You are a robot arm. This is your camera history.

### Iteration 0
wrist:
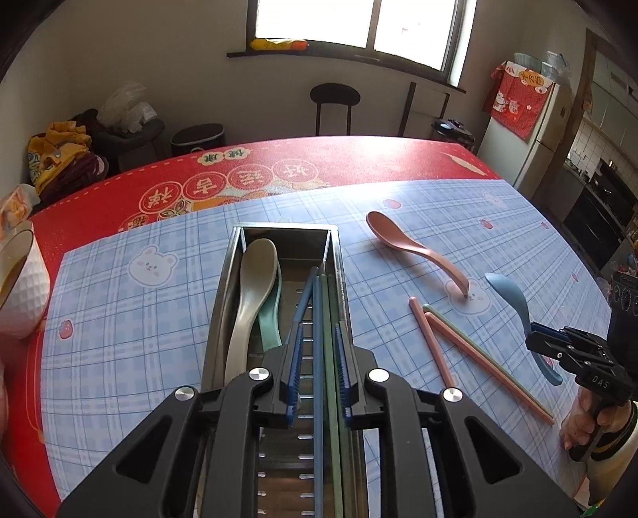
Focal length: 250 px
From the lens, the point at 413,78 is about 107.0 cm away.

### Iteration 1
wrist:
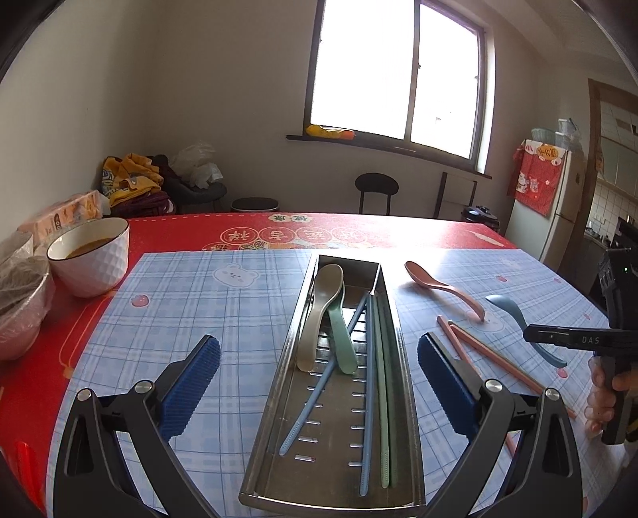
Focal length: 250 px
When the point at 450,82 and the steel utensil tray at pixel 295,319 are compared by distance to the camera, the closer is the steel utensil tray at pixel 295,319.
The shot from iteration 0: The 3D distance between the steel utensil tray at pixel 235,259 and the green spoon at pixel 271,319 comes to 6.0 cm.

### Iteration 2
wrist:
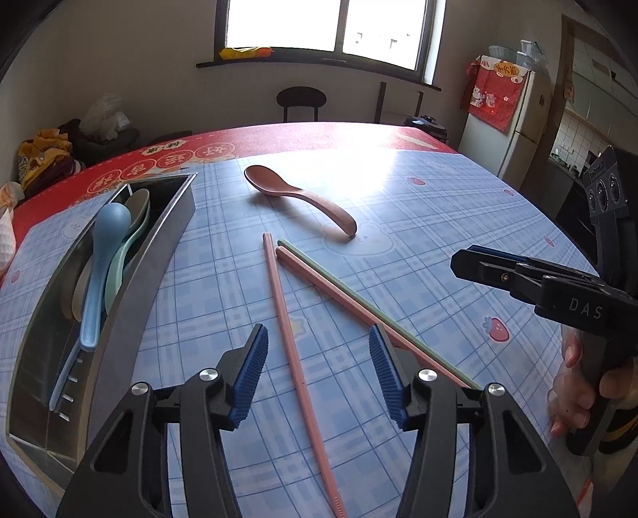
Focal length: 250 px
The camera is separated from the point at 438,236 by 23.9 cm.
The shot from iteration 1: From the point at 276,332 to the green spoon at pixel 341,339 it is 6.8 cm.
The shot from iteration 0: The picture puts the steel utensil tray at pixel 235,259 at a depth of 20.0 cm.
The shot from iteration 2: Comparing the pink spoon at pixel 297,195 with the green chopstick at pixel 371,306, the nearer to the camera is the green chopstick.
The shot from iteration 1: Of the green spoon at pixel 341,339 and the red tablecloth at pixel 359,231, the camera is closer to the green spoon.
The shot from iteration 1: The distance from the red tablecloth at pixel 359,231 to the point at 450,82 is 169.9 cm.
